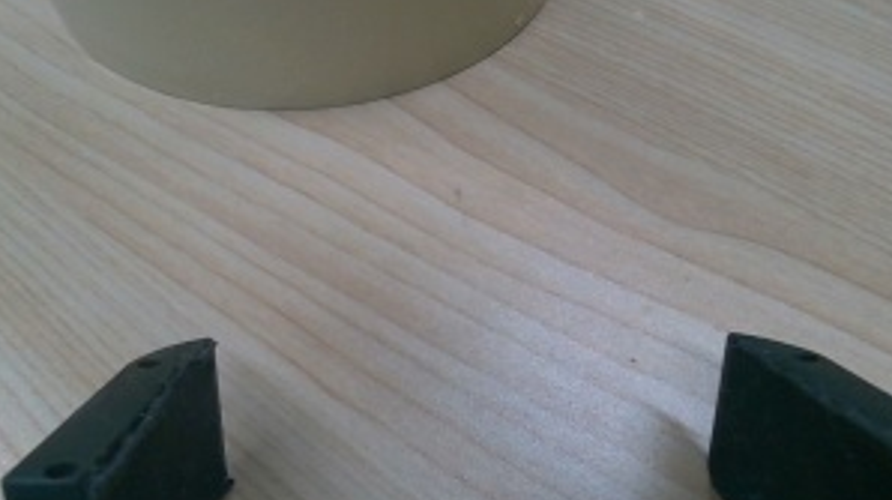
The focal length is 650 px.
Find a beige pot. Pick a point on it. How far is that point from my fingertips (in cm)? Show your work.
Where the fingertips would meet: pixel (463, 363), depth ~ 11.2 cm
Beige pot: pixel (270, 37), depth ~ 12.5 cm
Forward = object depth - fingertip depth = 12.5 - 11.2 = 1.3 cm
Right of the fingertips ~ -3.6 cm
Down from the fingertips ~ -6.2 cm
Distance = sqrt(forward**2 + right**2 + down**2) = sqrt(1.3**2 + (-3.6)**2 + (-6.2)**2) = 7.3 cm
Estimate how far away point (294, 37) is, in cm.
12.6
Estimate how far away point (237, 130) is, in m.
0.138
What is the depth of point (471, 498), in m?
0.100
